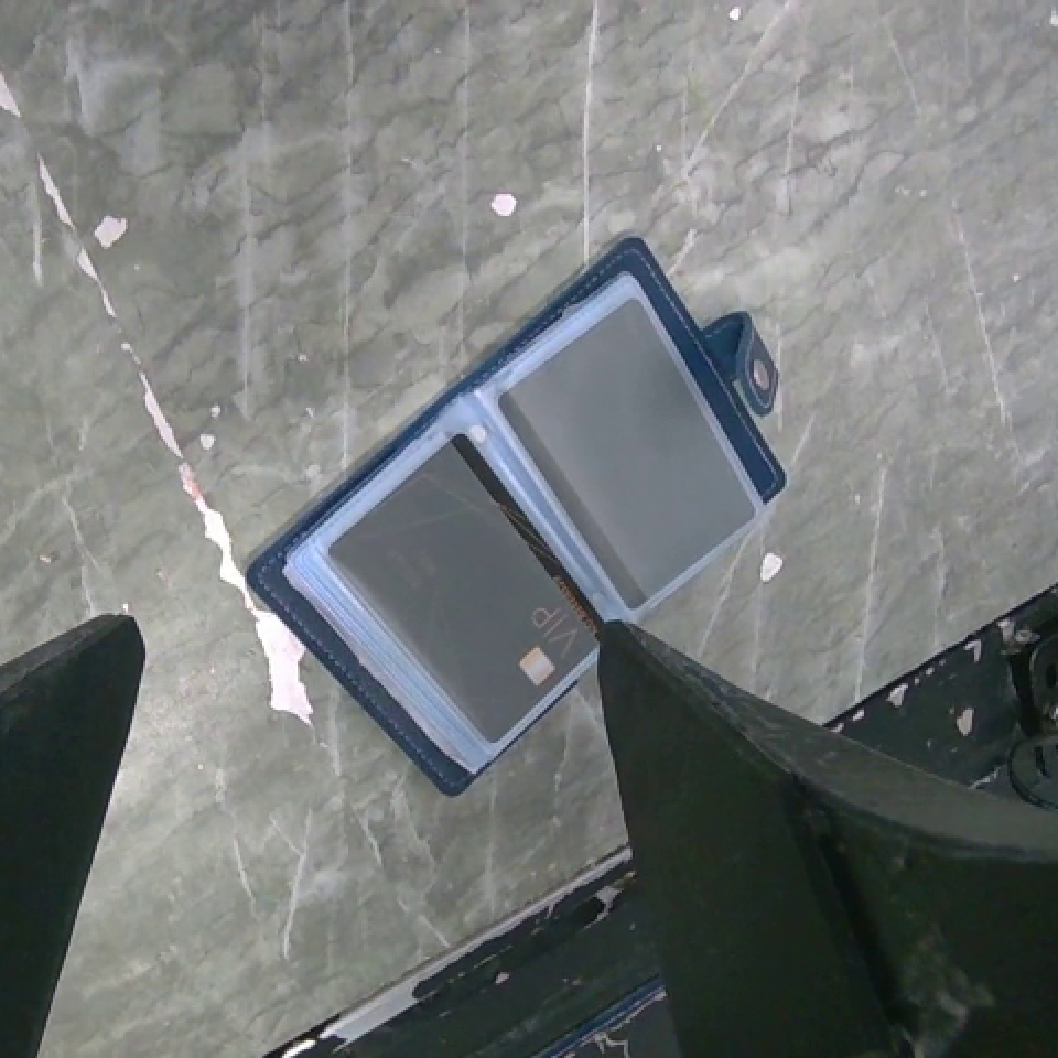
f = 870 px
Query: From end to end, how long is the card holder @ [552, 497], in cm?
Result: 17.3
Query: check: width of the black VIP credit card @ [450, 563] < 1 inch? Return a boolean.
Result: false
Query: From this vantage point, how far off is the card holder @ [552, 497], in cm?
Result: 26.6
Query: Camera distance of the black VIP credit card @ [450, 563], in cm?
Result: 26.0
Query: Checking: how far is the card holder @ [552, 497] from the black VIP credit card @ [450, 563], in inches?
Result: 1.5
